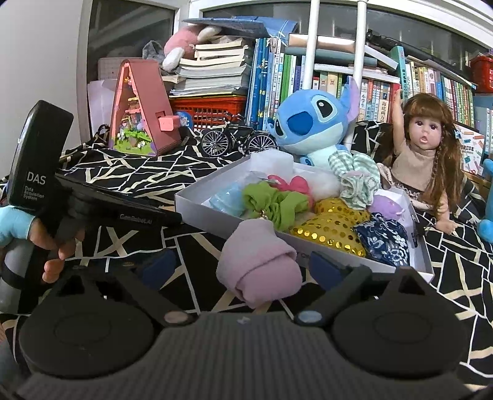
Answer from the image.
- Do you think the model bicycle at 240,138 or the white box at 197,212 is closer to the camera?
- Going with the white box.
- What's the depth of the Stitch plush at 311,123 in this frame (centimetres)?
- That's 36.7 cm.
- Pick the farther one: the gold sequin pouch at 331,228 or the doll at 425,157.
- The doll, I'd say.
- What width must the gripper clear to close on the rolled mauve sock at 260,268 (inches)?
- I'd estimate 2.3 in.
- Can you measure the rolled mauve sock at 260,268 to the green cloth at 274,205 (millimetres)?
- I get 114 mm.
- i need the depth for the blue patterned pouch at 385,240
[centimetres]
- 20.0 cm, roughly.
